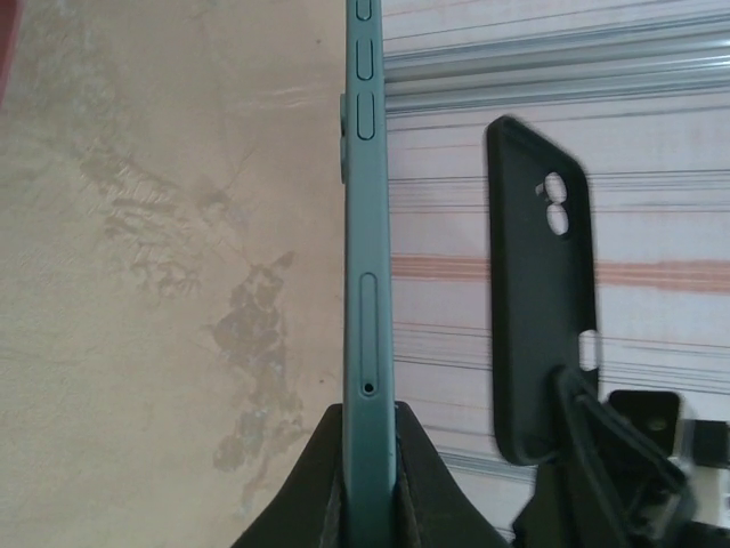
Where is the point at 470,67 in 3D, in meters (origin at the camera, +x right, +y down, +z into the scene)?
(0.142, -0.261, 0.569)

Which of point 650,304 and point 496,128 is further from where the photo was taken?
point 650,304

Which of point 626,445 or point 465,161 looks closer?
point 626,445

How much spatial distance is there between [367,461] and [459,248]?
510mm

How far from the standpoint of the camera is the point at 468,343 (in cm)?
53.3

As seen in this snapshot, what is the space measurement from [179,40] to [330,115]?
209 mm

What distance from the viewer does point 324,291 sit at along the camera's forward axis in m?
0.445

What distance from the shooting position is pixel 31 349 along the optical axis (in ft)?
0.583

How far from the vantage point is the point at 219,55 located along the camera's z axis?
11.04 inches

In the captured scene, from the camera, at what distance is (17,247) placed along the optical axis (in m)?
0.172

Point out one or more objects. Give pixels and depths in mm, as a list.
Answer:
- bare teal phone (367,228): 77 mm

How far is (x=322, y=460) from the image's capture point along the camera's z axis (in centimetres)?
6.8

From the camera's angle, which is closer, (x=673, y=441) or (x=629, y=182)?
(x=673, y=441)

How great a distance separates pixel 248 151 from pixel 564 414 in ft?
0.834

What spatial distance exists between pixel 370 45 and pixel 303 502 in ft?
0.279

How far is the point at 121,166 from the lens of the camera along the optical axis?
0.215 m

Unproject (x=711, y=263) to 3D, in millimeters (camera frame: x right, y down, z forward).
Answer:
(375, -8, 470)

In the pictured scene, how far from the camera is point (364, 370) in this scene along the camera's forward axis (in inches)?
2.77
